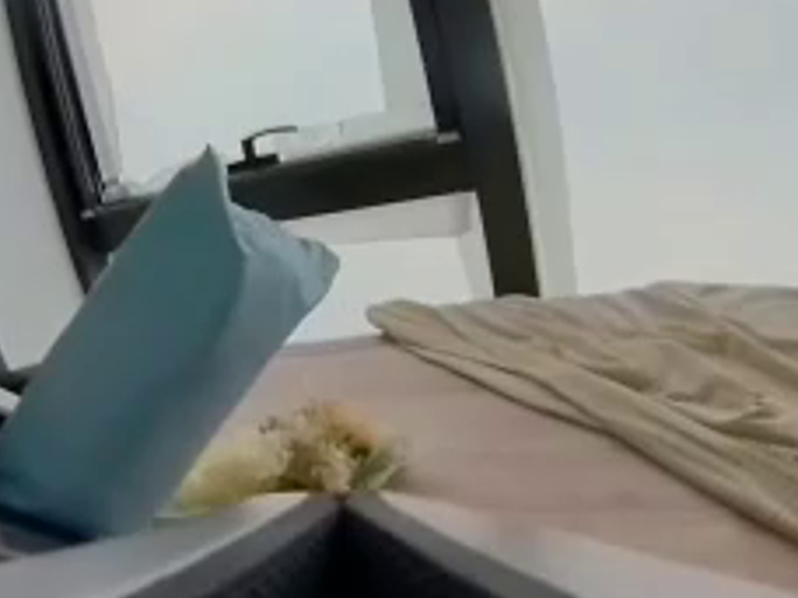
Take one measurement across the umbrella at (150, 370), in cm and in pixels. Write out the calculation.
True size ≈ 5.5 cm
Endpoints: (78, 316), (221, 422)
Size in the image = √((221 - 78)² + (422 - 316)²) = 178 px
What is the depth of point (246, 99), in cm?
101.8
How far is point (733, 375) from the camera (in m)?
0.342
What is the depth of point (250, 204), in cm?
102.4
